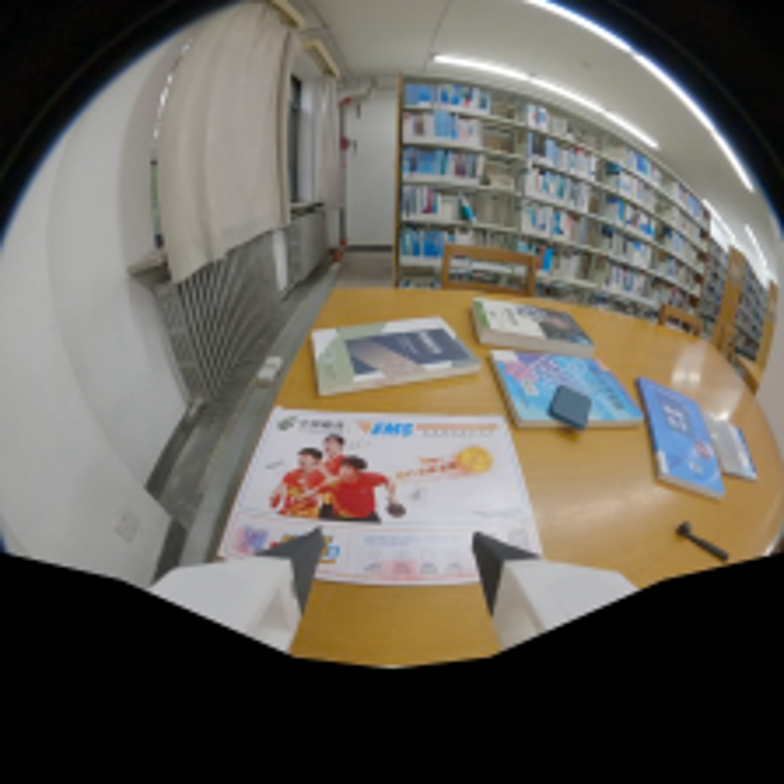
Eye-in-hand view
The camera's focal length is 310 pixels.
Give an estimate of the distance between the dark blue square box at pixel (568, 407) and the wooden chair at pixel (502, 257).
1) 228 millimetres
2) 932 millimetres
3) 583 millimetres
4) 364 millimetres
2
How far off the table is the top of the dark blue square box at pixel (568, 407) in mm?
23 millimetres.
